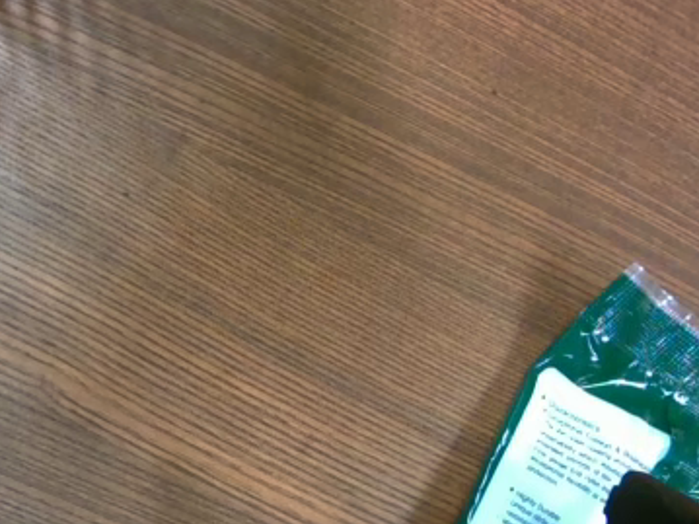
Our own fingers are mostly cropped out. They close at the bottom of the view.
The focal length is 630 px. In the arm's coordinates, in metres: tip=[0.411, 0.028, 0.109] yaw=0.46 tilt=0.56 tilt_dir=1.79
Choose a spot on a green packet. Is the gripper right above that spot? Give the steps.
Green packet: at (645, 398)
Spot straight below the gripper: (221, 419)
Gap right in the picture ≈ 0.151 m
Gap up in the picture ≈ 0.008 m
Picture right, in the arm's axes = (cos(yaw), sin(yaw)) = (cos(0.46), sin(0.46)) = (0.896, 0.444)
Picture up, in the arm's axes = (-sin(yaw), cos(yaw)) = (-0.444, 0.896)
Move = gap right × picture right + gap up × picture up = 0.151 × (0.896, 0.444) + 0.008 × (-0.444, 0.896) = (0.132, 0.074) m
New position = tip + move = (0.411, 0.028) + (0.132, 0.074) = (0.543, 0.102) m
Length of the move = √(0.132² + 0.074²) = 0.151 m
Lined up (within 0.02 m)? 0.151 ≥ 0.02, so no
